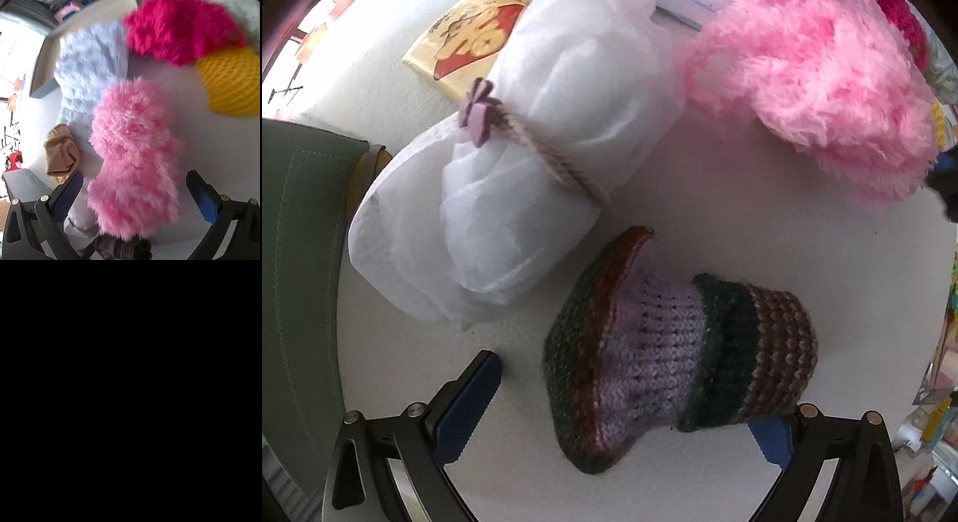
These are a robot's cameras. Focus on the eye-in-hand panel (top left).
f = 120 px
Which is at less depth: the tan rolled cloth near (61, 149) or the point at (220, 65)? the point at (220, 65)
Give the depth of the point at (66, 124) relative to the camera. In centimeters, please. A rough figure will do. Maybe 18 centimeters.
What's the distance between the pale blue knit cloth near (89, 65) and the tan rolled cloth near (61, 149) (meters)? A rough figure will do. ~0.11 meters
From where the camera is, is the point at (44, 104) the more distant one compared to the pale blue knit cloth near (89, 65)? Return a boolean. true
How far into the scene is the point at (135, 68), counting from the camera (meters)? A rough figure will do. I'd say 0.15 meters.
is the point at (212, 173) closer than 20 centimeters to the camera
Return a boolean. true
